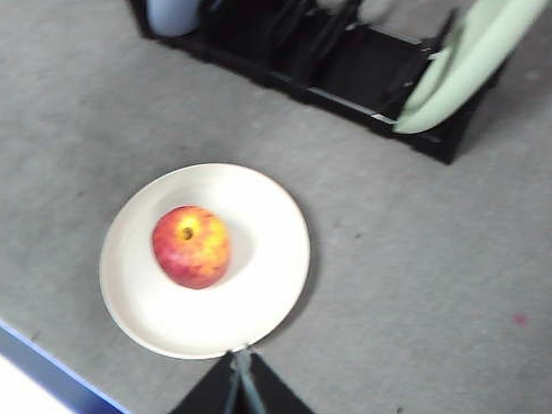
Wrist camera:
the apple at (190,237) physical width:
76 millimeters
